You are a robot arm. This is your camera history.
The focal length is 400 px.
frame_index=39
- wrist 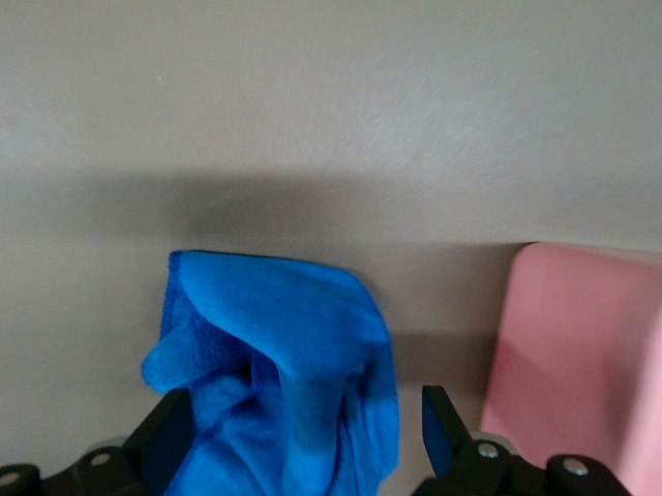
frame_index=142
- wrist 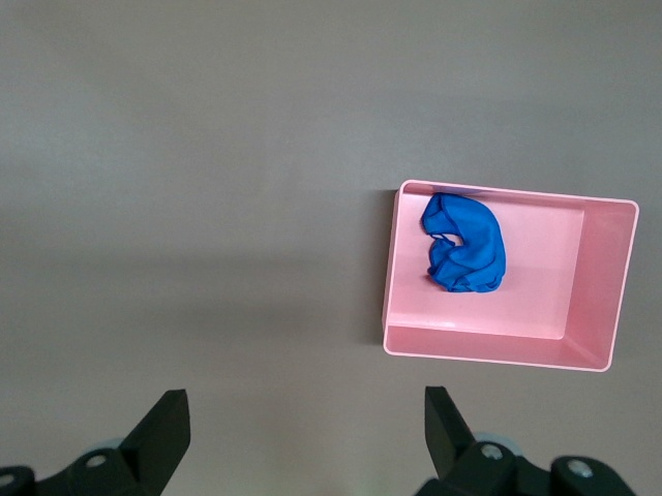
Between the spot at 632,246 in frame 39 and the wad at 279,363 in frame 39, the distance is 7.2 inches.
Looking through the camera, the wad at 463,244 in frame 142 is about 24.7 inches away.
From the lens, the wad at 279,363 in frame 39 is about 6.4 inches away.
